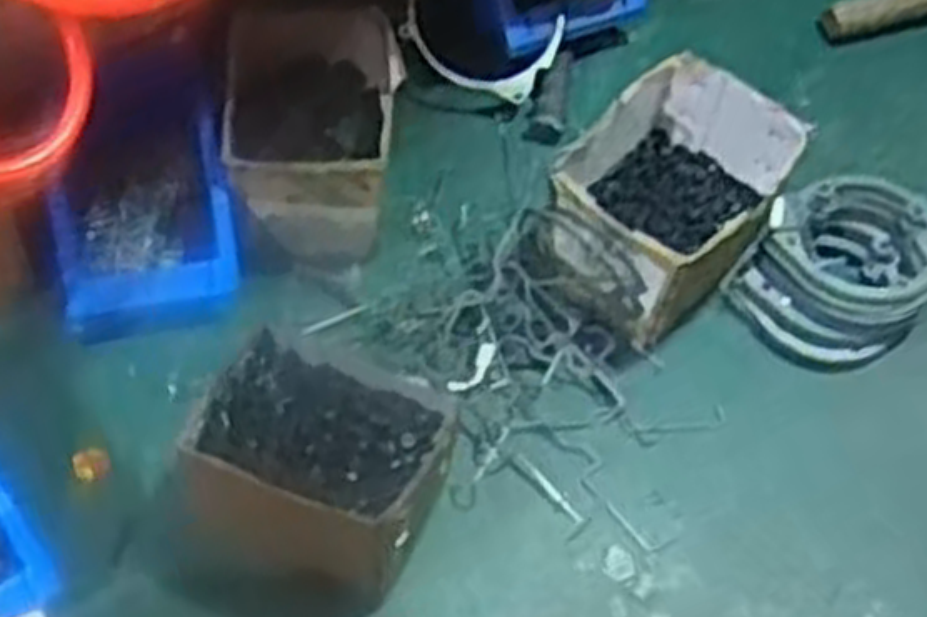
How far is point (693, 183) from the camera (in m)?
0.82
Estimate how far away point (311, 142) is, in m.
0.86
